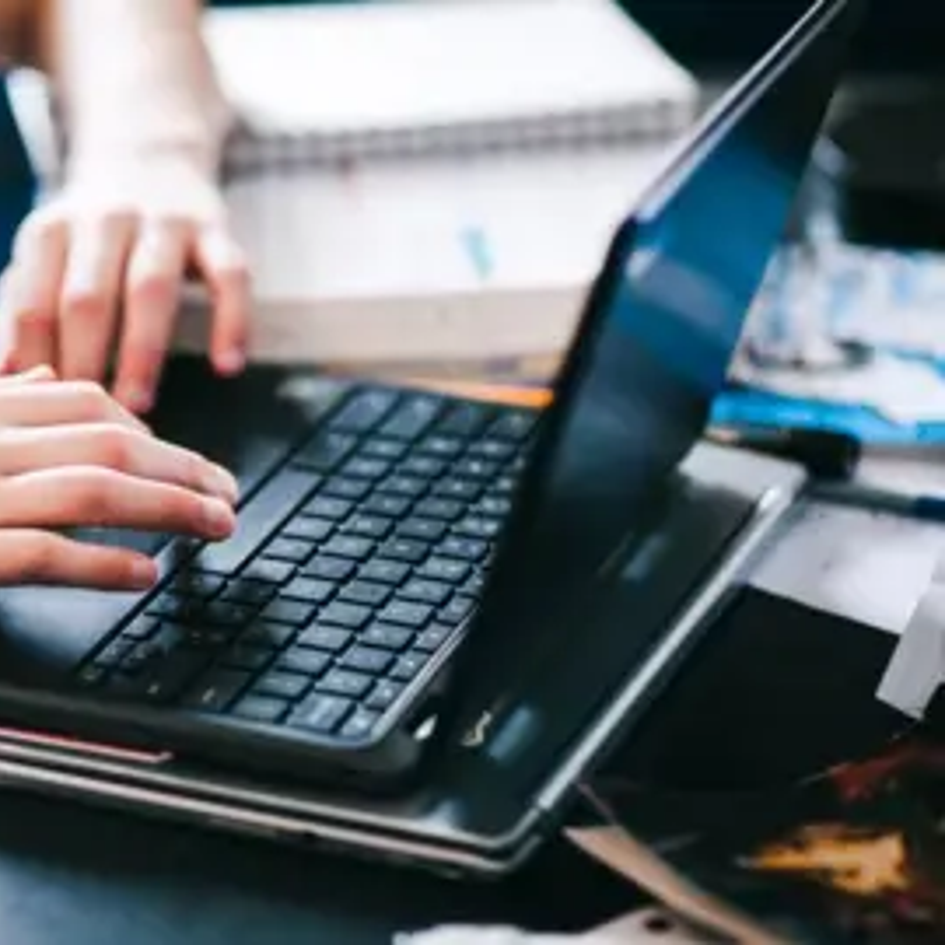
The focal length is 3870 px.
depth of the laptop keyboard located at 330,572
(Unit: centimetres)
139 cm

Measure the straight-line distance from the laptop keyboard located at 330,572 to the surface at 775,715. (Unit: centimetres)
17 cm

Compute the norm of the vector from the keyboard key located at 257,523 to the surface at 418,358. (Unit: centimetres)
21 cm

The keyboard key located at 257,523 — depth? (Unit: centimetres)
143 cm

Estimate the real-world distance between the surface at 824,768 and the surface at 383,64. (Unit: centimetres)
62 cm

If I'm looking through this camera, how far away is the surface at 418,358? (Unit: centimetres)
162 cm

